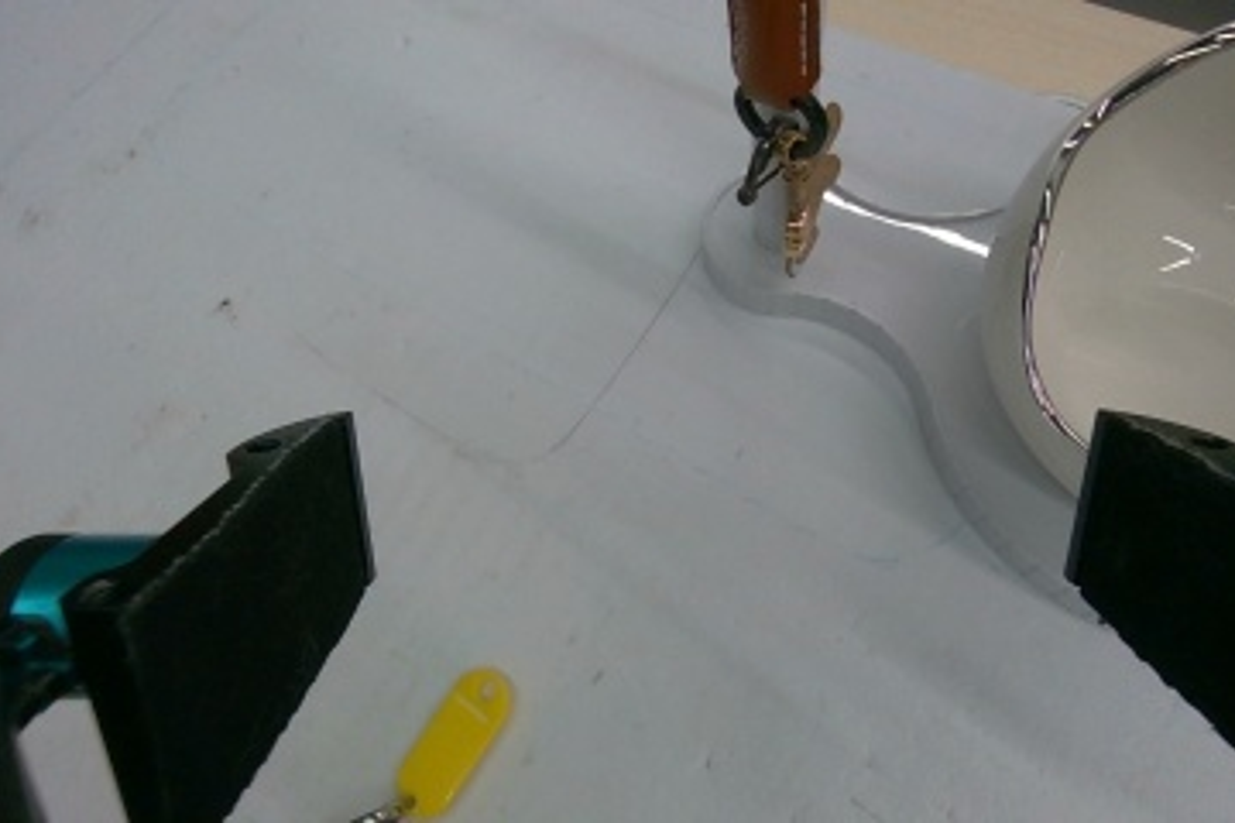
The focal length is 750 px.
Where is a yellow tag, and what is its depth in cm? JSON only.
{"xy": [447, 742], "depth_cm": 23.6}
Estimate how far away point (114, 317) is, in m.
0.322
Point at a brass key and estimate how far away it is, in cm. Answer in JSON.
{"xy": [801, 186], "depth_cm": 21.7}
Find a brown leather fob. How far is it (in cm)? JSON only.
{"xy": [773, 36], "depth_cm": 16.8}
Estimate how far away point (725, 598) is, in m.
0.242
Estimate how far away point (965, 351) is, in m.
0.248
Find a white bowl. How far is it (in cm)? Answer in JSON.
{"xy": [1216, 327], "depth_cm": 23.2}
